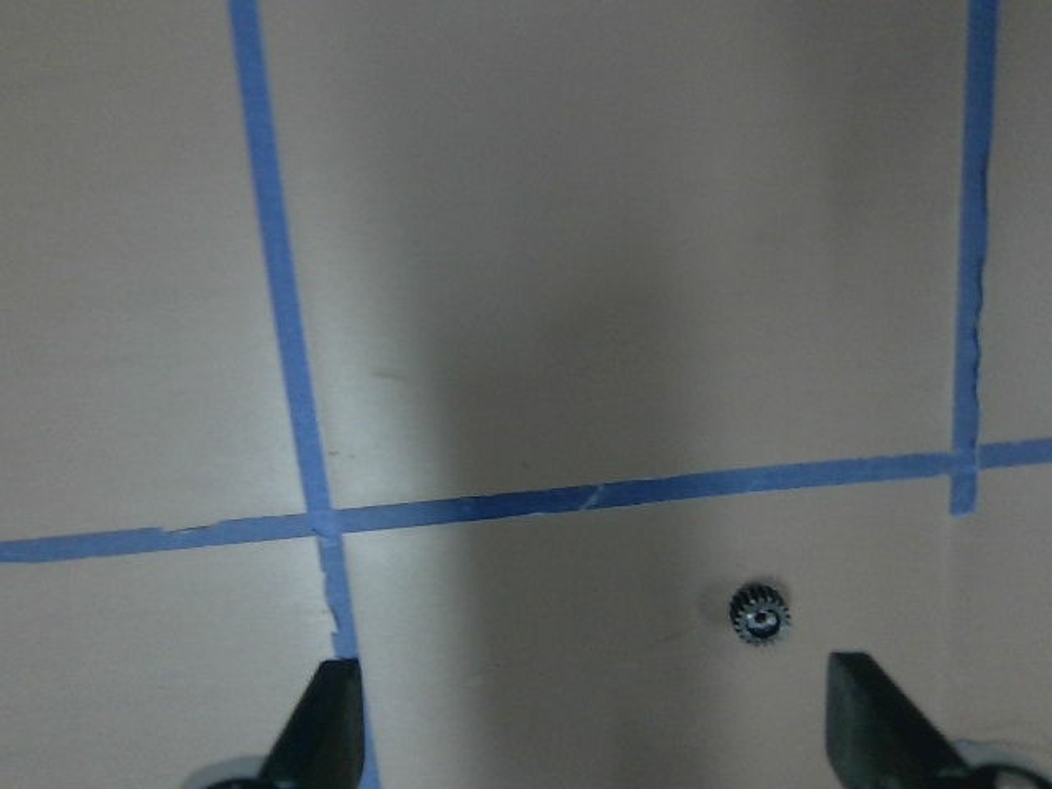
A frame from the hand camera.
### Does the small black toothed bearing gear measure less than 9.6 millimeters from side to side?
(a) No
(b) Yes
a

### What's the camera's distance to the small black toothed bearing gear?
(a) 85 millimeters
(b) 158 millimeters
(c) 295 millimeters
c

